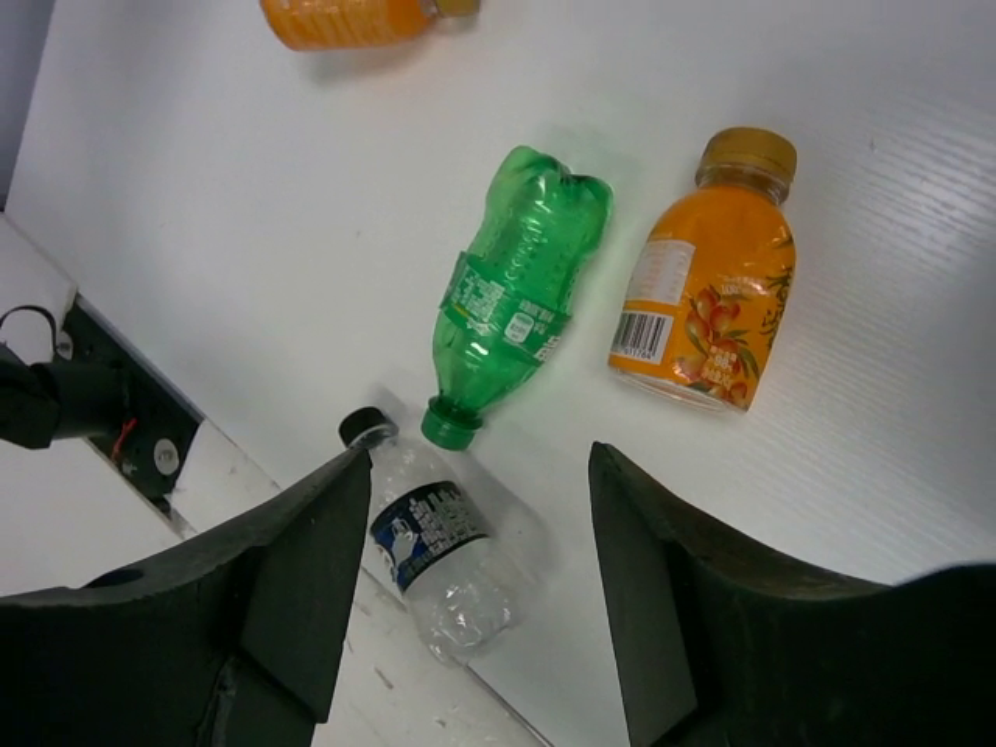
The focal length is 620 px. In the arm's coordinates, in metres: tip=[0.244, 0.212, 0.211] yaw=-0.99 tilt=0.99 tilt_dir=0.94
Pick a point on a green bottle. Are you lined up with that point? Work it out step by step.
Green bottle: pixel (503, 319)
Where the gripper would land if it went straight down: (666, 422)
Gap right in the picture ≈ -0.062 m
Gap up in the picture ≈ 0.050 m
Picture right, in the arm's axes = (cos(yaw), sin(yaw)) = (cos(-0.99), sin(-0.99)) = (0.549, -0.836)
Picture up, in the arm's axes = (-sin(yaw), cos(yaw)) = (0.836, 0.549)
Move = gap right · picture right + gap up · picture up = -0.062 · (0.549, -0.836) + 0.050 · (0.836, 0.549) = (0.008, 0.079) m
Target = tip + move = (0.244, 0.212) + (0.008, 0.079) = (0.252, 0.291) m
Length of the move = √(0.008² + 0.079²) = 0.079 m
Lined up (within 0.02 m)? 0.079 ≥ 0.02, so no
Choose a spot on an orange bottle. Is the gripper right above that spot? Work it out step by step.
Orange bottle: pixel (305, 24)
Where the gripper would land if it went straight down: (666, 422)
Gap right in the picture ≈ -0.179 m
Gap up in the picture ≈ 0.224 m
Picture right, in the arm's axes = (cos(yaw), sin(yaw)) = (cos(-0.99), sin(-0.99)) = (0.549, -0.836)
Picture up, in the arm's axes = (-sin(yaw), cos(yaw)) = (0.836, 0.549)
Move = gap right · picture right + gap up · picture up = -0.179 · (0.549, -0.836) + 0.224 · (0.836, 0.549) = (0.089, 0.273) m
Target = tip + move = (0.244, 0.212) + (0.089, 0.273) = (0.333, 0.485) m
Length of the move = √(0.089² + 0.273²) = 0.287 m
Lined up (within 0.02 m)? 0.287 ≥ 0.02, so no
